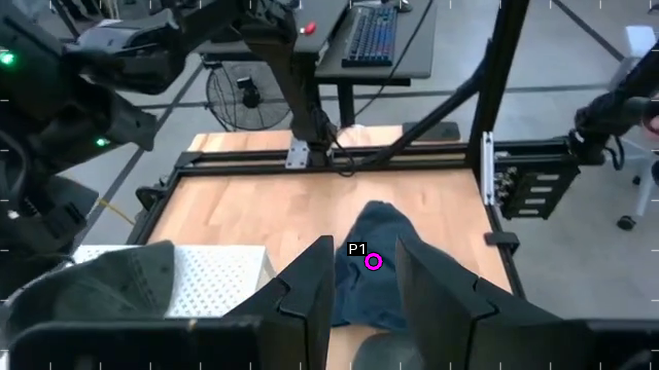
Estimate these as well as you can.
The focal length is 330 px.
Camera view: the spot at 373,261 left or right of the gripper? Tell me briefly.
Going by the photo, right.
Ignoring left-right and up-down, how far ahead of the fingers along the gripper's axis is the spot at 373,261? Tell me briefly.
Still 0.334 meters.
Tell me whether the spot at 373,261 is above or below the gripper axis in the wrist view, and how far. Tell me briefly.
Target offset 0.217 meters down.
